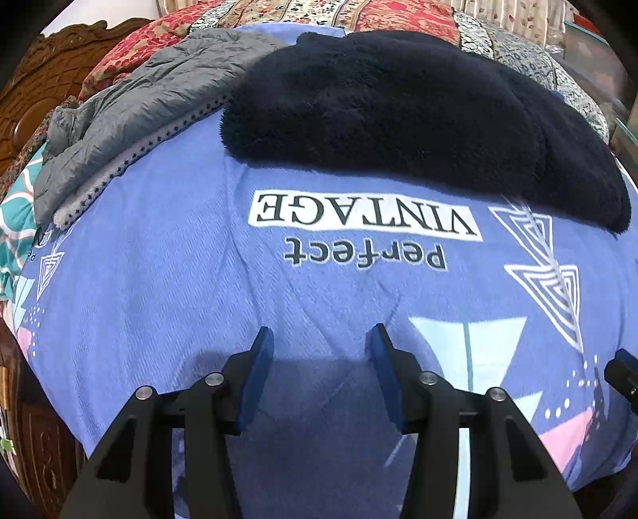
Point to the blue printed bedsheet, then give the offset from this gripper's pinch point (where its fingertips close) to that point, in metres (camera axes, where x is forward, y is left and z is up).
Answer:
[159, 279], offset (0.013, 0.110, 0.030)

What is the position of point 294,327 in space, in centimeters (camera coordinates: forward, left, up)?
(13.2, 1.4, -2.9)

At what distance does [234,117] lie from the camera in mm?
178

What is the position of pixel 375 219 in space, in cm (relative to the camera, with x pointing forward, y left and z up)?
(17.2, -4.0, 3.9)

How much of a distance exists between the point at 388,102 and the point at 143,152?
13.66 inches

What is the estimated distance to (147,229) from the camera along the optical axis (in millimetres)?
173

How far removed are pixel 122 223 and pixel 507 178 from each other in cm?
37.9

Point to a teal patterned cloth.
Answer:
[15, 208]

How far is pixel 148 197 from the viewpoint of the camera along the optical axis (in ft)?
0.66

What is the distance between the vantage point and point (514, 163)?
0.16 m

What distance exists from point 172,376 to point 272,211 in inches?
5.10

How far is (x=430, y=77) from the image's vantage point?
15.1cm

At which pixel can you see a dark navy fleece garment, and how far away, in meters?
[398, 107], 0.164 meters

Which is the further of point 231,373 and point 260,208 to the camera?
point 260,208

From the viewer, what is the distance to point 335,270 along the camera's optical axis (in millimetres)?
152

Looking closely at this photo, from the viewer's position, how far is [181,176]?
212 mm

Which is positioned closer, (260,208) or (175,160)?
(260,208)

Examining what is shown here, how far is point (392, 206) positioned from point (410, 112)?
0.282 feet

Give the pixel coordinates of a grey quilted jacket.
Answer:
(132, 111)

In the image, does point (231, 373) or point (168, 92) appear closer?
point (231, 373)

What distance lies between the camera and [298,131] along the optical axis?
181 millimetres

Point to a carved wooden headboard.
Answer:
[36,72]
